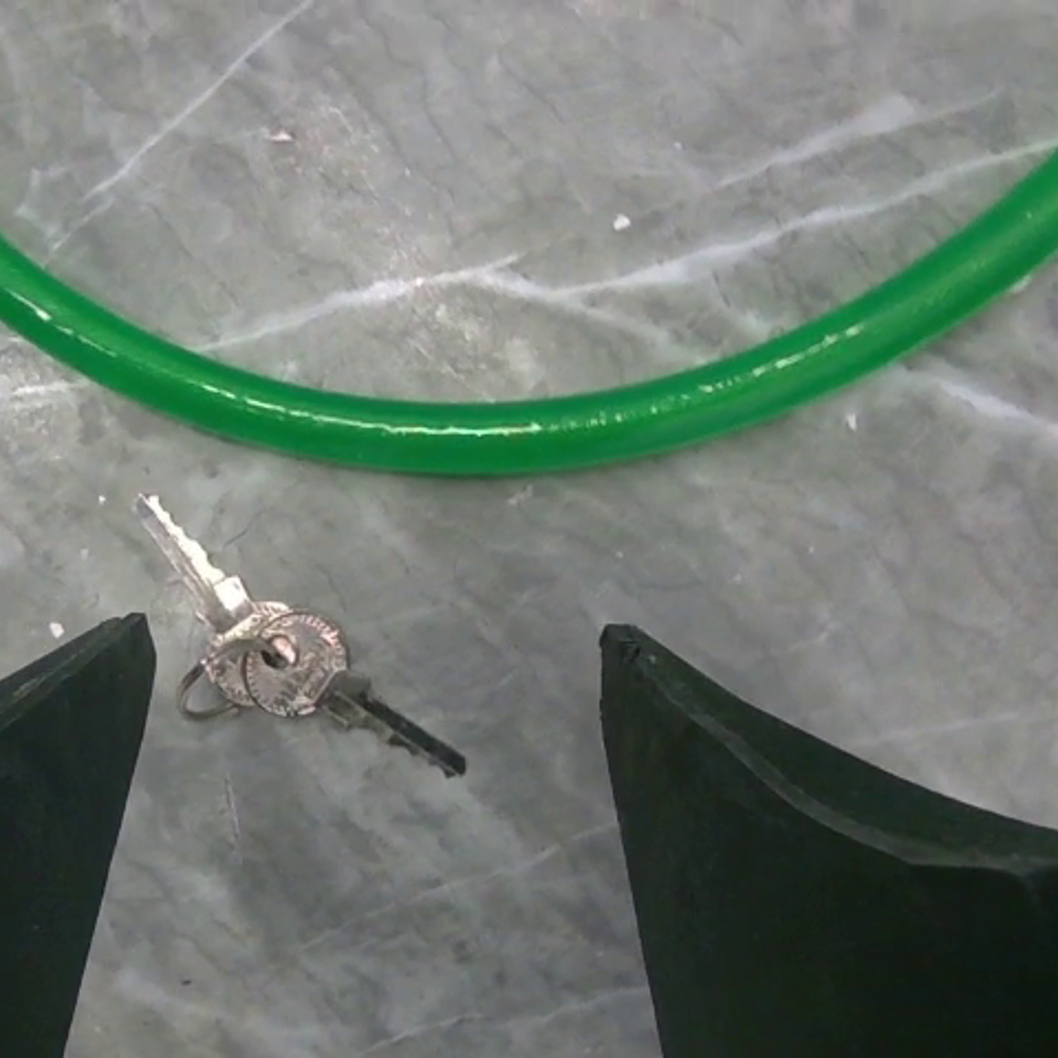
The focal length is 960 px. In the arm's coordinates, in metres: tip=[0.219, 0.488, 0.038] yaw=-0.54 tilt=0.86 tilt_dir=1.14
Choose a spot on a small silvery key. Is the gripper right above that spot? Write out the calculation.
Small silvery key: at (274, 666)
Going straight down, the gripper lands at: (390, 625)
Error right in the picture ~ -0.021 m
Error up in the picture ~ -0.008 m
Picture right, in the arm's axes = (cos(yaw), sin(yaw)) = (cos(-0.54), sin(-0.54)) = (0.858, -0.514)
Picture up, in the arm's axes = (-sin(yaw), cos(yaw)) = (0.514, 0.858)
Move = error right * picture right + error up * picture up = -0.021 * (0.858, -0.514) + (-0.008) * (0.514, 0.858) = (-0.022, 0.004) m
Target = tip + move = (0.219, 0.488) + (-0.022, 0.004) = (0.197, 0.492) m
Distance to move = sqrt((-0.022)**2 + 0.004**2) = 0.022 m
Lined up (within 0.02 m)? 0.022 >= 0.02, so no
